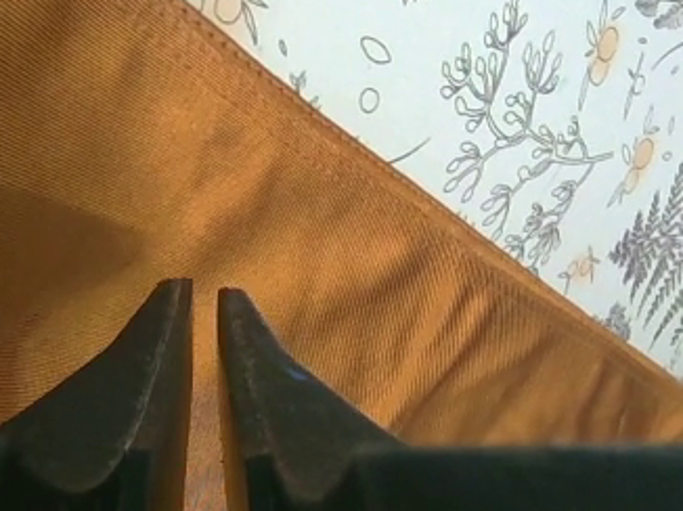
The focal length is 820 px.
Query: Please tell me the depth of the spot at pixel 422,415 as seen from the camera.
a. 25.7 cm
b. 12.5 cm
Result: a. 25.7 cm
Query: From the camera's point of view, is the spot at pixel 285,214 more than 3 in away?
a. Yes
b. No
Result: a. Yes
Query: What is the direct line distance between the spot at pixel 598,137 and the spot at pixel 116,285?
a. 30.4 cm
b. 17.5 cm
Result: b. 17.5 cm
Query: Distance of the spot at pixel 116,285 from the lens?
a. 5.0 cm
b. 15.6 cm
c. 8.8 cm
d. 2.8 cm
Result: b. 15.6 cm
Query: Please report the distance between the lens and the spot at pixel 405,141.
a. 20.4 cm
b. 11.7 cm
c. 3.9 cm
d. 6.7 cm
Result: a. 20.4 cm
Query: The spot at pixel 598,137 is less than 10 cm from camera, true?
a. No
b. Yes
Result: a. No
